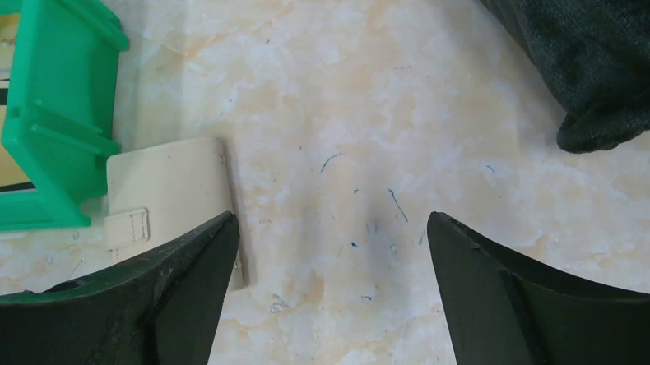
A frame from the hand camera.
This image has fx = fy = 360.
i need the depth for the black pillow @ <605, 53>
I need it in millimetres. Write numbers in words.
one hundred seventy-nine millimetres
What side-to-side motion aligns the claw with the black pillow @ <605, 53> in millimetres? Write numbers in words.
one hundred thirty-seven millimetres to the right
